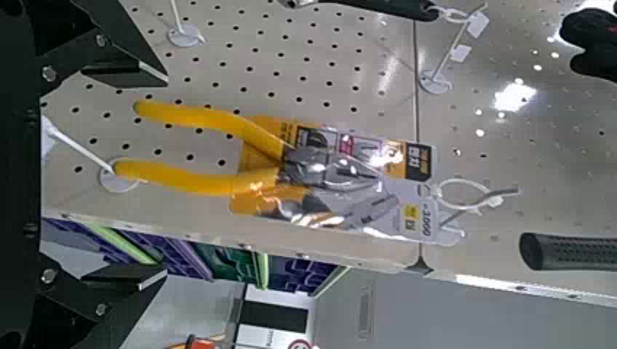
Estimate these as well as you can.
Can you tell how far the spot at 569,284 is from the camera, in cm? 27.4 centimeters.
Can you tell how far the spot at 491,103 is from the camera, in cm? 35.3 centimeters.
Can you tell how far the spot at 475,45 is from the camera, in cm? 39.3 centimeters.
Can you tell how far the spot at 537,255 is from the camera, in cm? 19.8 centimeters.
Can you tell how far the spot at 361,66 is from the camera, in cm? 35.6 centimeters.
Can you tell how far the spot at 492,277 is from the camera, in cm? 26.8 centimeters.
